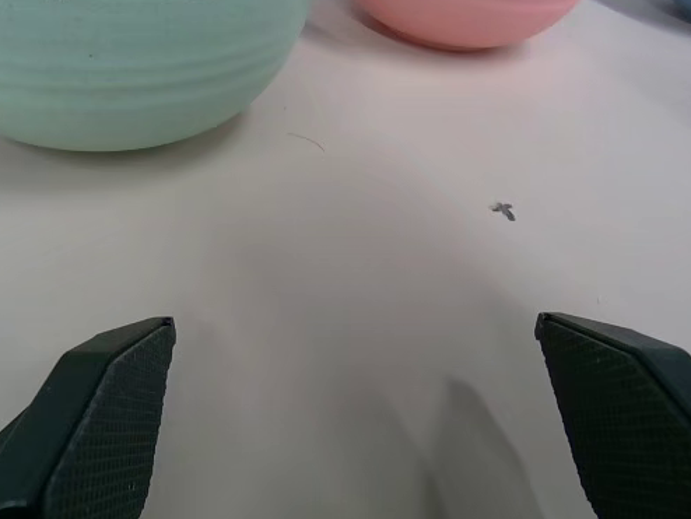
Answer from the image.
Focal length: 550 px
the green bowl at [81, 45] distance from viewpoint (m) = 0.11
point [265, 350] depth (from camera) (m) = 0.12
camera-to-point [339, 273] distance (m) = 0.14
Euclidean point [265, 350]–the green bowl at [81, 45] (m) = 0.07
